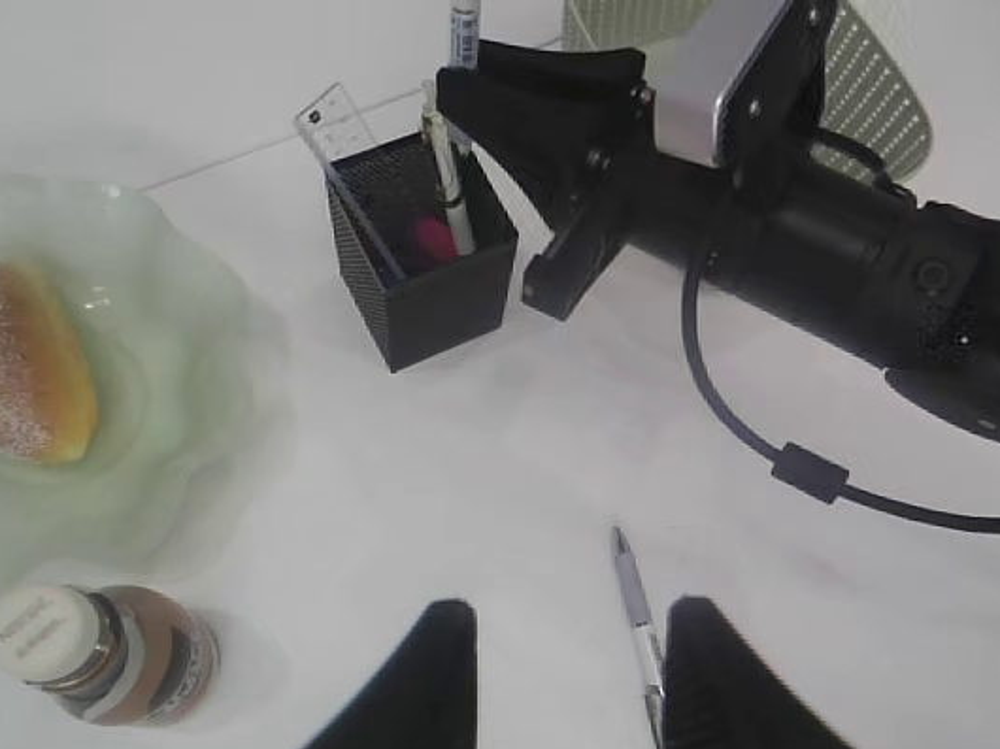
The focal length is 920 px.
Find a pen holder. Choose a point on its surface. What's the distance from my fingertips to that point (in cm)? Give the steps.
Where the fingertips would meet: at (574, 666), depth: about 12.0 cm
Pen holder: at (423, 312), depth: about 47.5 cm
Ahead = object depth - fingertip depth = 47.5 - 12.0 = 35.5 cm
Right of the fingertips: about -7.0 cm
Down from the fingertips: about -8.8 cm
Straight-line distance = sqrt(ahead^2 + right^2 + down^2) = sqrt(35.5^2 + (-7.0)^2 + (-8.8)^2) = 37.2 cm
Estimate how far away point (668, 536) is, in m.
0.523
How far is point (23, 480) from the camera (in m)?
0.483
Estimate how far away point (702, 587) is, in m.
0.516
